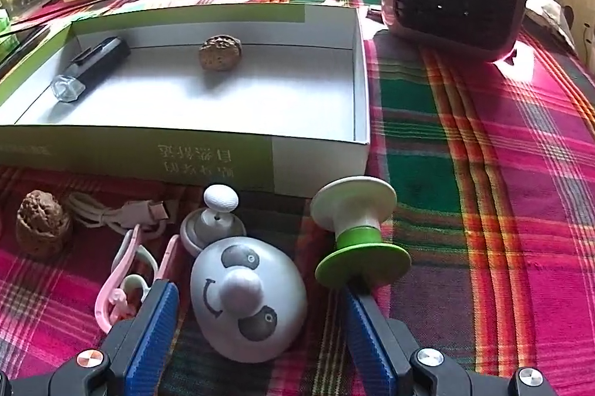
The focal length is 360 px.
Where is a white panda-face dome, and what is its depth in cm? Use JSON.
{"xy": [247, 299], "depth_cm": 10.4}
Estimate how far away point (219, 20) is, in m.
0.245
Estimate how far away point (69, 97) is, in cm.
22.7
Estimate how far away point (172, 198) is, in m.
0.166
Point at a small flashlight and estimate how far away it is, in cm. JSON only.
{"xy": [91, 67], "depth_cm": 23.3}
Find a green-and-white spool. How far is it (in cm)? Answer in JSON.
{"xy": [362, 232], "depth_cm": 11.7}
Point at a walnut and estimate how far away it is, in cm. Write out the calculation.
Position in the image: (221, 53)
Edge pixels: (198, 53), (242, 53)
Size in pixels = 242 − 198 = 44 px
True size ≈ 2.8 cm
Depth = focal length × true size ÷ size in pixels = 360 × 2.8 ÷ 44 = 22.9 cm
